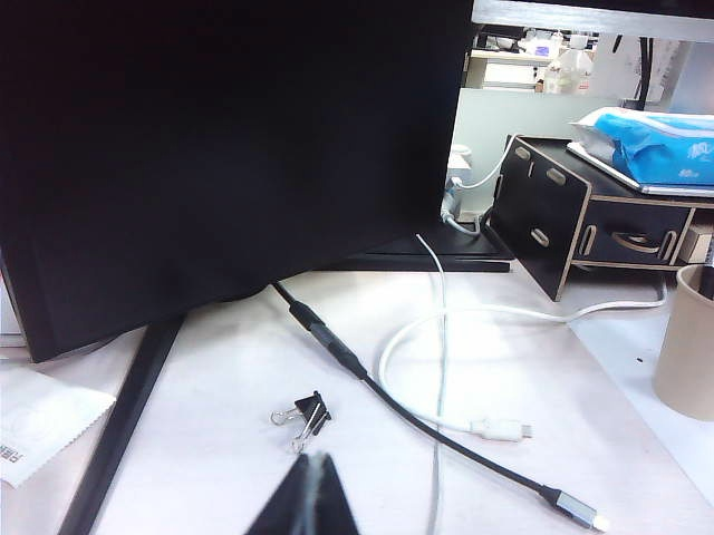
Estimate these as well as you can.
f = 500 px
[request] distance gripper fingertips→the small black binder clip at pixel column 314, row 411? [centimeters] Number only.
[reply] 22.6
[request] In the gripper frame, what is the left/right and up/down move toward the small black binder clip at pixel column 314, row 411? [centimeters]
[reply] left: 2.5, down: 15.1
